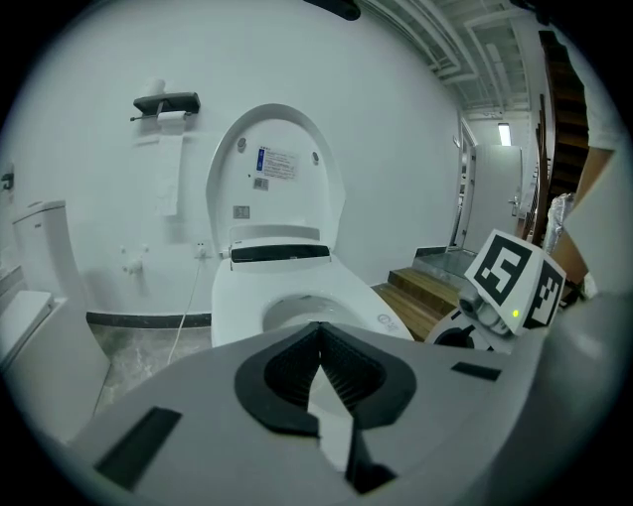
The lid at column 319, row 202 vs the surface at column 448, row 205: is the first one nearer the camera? Yes.
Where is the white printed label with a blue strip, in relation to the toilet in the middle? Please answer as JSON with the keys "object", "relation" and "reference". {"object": "printed label", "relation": "on", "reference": "inner side of the toilet lid"}
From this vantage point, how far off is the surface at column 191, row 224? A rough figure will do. About 0.52 metres.
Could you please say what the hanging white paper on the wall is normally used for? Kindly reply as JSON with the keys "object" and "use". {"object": "toilet paper", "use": "wiping and cleaning oneself after using the toilet"}
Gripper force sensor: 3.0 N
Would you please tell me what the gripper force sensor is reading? The gripper force sensor reads 3.0 N.
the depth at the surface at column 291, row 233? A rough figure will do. About 0.50 metres.
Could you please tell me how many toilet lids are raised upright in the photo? Just one
